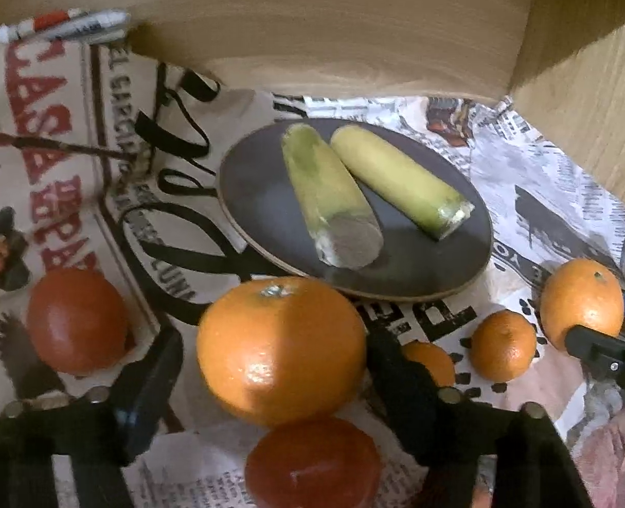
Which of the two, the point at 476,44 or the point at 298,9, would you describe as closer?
the point at 298,9

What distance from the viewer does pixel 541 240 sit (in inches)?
9.10

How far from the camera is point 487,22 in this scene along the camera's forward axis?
0.282 metres

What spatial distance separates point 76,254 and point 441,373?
20.1 centimetres

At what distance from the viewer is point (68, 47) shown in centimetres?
10.0

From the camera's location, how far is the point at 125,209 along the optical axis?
0.181m

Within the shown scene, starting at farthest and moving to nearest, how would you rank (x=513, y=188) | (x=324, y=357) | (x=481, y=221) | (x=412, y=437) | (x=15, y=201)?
(x=513, y=188), (x=481, y=221), (x=15, y=201), (x=324, y=357), (x=412, y=437)

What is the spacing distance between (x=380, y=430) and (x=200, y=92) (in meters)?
0.239

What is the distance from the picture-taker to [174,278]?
0.154m

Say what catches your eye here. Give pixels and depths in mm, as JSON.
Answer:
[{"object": "red fruit", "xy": [313, 476], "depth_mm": 73}, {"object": "dark plate", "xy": [429, 267], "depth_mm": 173}, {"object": "big orange", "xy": [281, 349], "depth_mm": 89}, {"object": "small mandarins", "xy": [503, 344], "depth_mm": 126}]

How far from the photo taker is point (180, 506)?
3.20 inches

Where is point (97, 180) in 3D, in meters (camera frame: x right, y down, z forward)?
(-0.133, -0.046, 0.160)

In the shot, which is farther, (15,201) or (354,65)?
(354,65)

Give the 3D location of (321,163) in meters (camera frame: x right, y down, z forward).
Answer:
(0.006, -0.051, 0.175)

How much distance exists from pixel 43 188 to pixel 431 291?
23.0 centimetres

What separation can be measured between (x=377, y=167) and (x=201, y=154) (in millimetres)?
139

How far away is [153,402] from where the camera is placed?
0.071 meters

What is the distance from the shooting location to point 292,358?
0.291 ft
